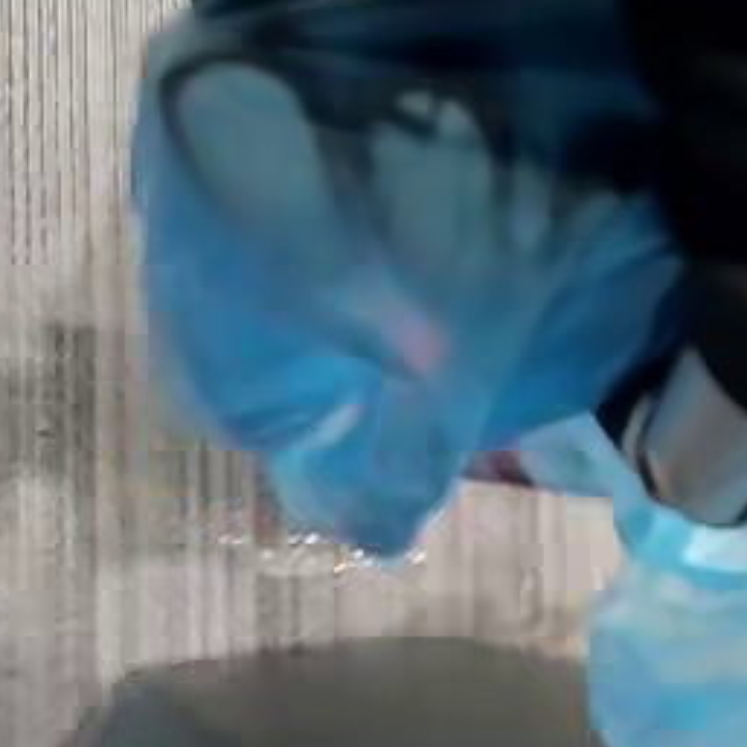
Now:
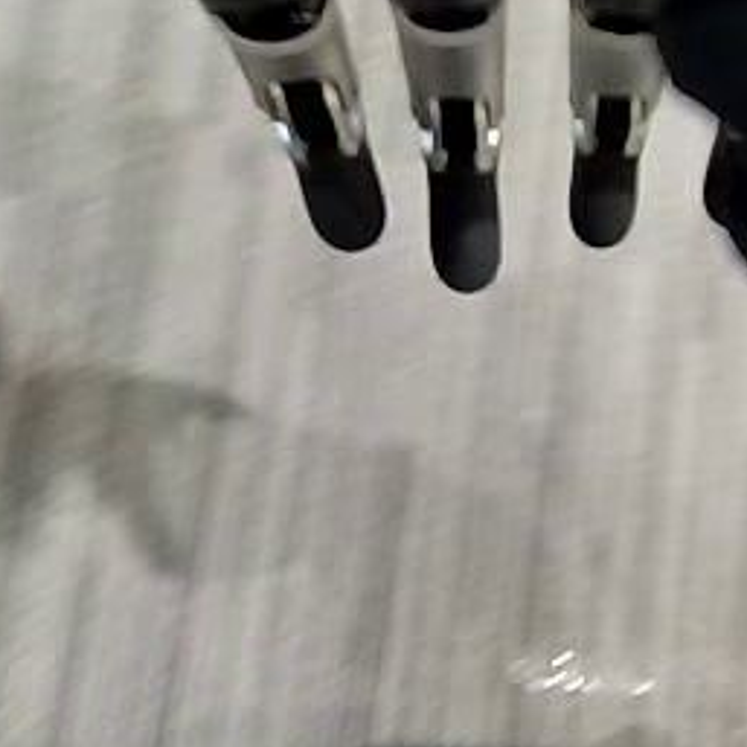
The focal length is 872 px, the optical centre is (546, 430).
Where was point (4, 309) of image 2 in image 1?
out of view
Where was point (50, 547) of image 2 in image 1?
out of view
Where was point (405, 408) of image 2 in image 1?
[79, 283]
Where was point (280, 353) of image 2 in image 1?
out of view
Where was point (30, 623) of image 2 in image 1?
out of view
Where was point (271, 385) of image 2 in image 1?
out of view
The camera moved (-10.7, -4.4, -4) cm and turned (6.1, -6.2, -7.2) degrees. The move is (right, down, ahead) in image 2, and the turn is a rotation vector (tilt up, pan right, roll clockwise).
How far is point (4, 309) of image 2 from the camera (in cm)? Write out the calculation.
Same point in image 1: out of view, so can't triangulate
Depth by eye ≈ 47.5 cm
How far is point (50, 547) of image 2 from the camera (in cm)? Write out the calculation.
Same point in image 1: out of view, so can't triangulate
Depth by eye ≈ 47.6 cm
